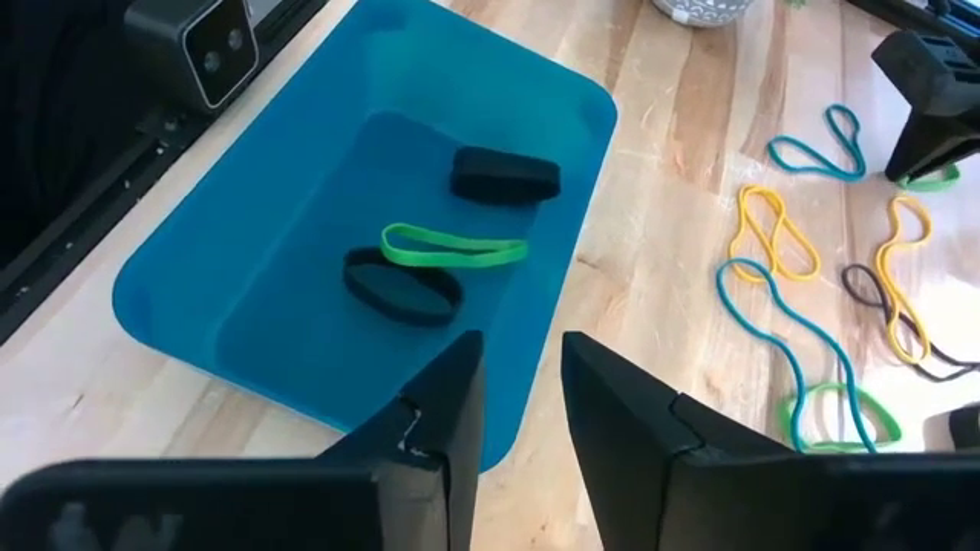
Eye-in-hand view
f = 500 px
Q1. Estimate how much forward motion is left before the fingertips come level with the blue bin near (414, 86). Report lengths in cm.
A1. 18.8 cm from the fingertips.

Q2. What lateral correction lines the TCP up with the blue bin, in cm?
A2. Estimate: 5.0 cm left.

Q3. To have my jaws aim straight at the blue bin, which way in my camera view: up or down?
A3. Up, in the image.

